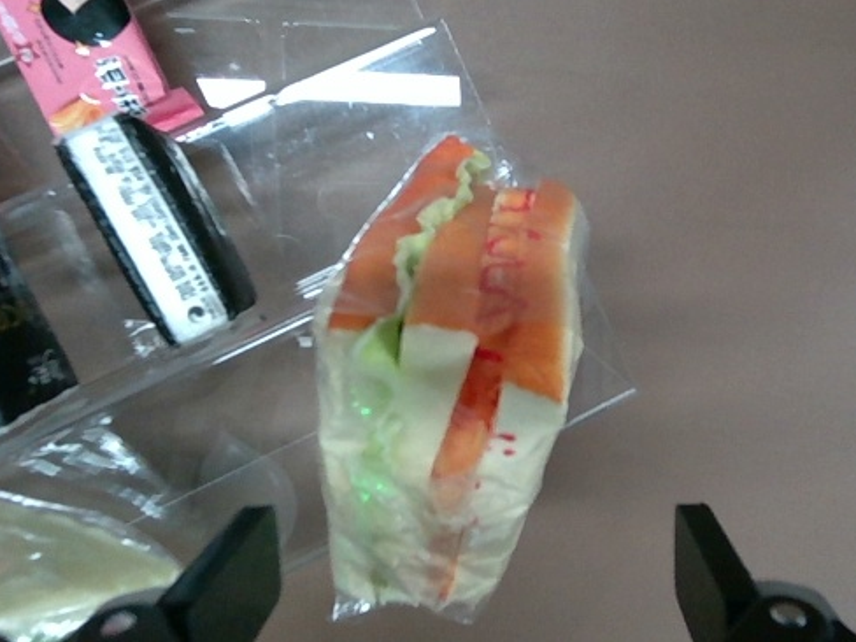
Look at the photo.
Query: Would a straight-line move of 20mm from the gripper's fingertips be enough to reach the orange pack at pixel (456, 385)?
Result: no
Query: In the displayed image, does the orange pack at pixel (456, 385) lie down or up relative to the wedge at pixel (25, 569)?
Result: up
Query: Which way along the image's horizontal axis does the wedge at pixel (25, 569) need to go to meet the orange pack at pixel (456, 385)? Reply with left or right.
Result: right
